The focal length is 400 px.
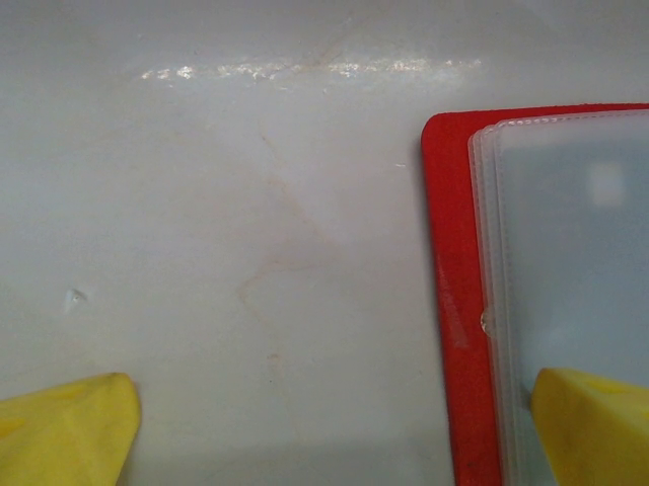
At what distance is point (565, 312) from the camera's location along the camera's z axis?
0.322 feet

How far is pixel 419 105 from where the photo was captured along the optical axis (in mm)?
107

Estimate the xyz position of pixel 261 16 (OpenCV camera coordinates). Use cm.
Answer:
(-1.7, -6.1, 10.6)

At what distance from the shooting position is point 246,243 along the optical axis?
0.329ft

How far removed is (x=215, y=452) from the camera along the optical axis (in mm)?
95

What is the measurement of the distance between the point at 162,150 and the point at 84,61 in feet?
0.102

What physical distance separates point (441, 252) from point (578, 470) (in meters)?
0.052

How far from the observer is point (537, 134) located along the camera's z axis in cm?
10.0

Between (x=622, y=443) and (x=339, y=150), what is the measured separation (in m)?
0.083

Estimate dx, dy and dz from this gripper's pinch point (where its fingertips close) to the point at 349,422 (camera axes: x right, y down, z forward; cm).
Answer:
(0.4, 1.0, 0.4)

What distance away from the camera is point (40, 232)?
3.80 inches

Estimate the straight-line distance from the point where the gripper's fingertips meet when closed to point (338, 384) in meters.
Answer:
0.005

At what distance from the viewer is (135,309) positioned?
96 millimetres

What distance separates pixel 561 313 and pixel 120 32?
133 mm

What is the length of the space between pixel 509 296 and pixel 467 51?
0.224 feet

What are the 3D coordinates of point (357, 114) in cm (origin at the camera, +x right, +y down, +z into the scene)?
(0.9, -3.4, 10.6)

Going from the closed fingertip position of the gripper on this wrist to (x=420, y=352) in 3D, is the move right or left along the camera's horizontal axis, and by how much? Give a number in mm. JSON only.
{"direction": "right", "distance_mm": 23}

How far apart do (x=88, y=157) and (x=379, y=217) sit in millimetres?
75

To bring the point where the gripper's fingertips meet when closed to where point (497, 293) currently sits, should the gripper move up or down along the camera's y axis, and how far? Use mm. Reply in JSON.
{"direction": "up", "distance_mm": 23}

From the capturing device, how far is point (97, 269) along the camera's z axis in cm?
9.7

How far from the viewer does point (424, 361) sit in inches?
3.96

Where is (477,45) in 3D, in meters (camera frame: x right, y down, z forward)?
(0.043, -0.055, 0.111)
